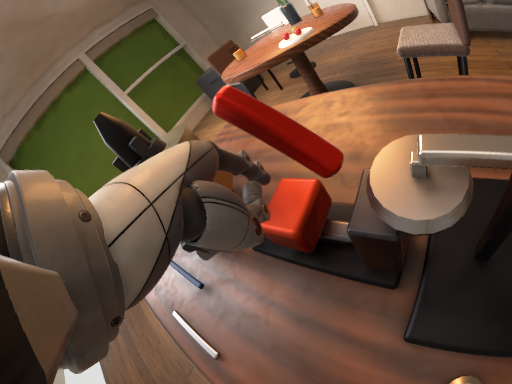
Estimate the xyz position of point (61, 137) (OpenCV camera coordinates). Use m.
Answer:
(-3.304, -0.926, 2.566)

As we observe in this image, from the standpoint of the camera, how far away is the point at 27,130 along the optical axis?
192.0 centimetres

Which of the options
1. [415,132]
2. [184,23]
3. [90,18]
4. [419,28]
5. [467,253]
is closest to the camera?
[467,253]

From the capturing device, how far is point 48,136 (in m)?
2.384

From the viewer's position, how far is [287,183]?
23.5cm

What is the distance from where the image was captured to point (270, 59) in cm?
112.9

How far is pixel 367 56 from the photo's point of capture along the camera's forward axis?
200.0 centimetres

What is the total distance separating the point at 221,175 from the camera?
34.7 cm

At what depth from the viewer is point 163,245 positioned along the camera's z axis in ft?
0.212

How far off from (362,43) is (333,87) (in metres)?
1.323

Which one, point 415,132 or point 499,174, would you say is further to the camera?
point 415,132

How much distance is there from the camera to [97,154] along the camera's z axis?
3086mm

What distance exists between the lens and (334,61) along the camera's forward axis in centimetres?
238.1

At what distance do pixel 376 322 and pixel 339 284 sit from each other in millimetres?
59

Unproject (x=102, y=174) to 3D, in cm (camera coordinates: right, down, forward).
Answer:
(-271.9, -31.0, 318.2)

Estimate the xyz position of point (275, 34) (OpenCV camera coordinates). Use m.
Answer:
(0.186, -1.505, 1.696)

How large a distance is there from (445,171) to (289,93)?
8.929ft

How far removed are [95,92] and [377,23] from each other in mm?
4989

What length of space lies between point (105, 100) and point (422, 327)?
4488 mm

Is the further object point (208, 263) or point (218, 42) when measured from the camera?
point (218, 42)

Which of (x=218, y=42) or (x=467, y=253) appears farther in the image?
(x=218, y=42)

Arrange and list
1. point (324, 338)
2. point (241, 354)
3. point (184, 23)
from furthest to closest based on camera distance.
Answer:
point (184, 23), point (241, 354), point (324, 338)

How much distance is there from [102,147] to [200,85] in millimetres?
2101
